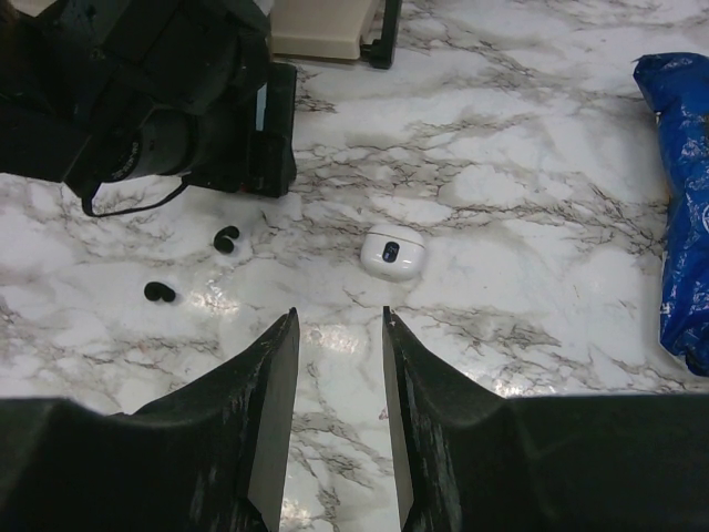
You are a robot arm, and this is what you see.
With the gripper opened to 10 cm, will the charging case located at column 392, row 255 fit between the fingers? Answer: yes
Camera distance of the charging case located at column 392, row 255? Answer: Estimated at 14.4 in.
